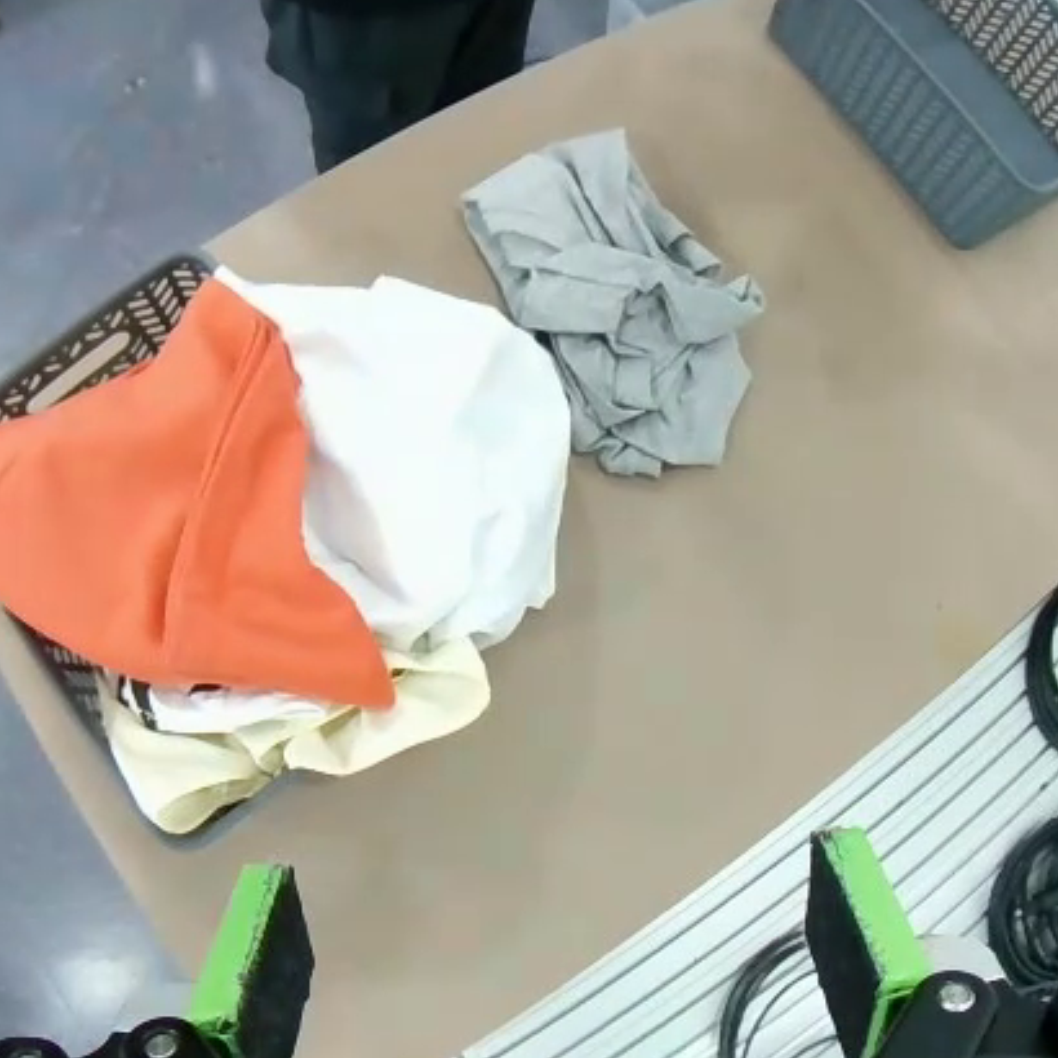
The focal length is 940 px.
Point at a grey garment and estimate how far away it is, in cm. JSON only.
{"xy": [599, 269], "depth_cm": 61.8}
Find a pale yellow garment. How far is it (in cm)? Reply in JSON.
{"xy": [179, 775], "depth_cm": 46.4}
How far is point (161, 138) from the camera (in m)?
1.61
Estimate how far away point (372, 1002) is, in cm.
58.7
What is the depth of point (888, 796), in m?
0.77
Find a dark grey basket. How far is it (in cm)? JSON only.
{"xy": [961, 70], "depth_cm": 74.2}
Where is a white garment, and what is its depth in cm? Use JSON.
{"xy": [432, 401], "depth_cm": 50.1}
